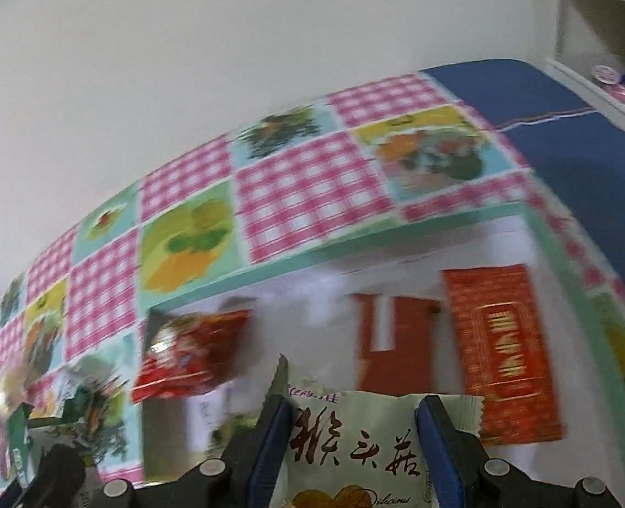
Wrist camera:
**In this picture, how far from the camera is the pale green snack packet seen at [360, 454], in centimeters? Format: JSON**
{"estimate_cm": 10}

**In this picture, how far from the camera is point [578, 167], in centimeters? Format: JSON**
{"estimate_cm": 24}

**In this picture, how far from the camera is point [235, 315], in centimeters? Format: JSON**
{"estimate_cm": 23}

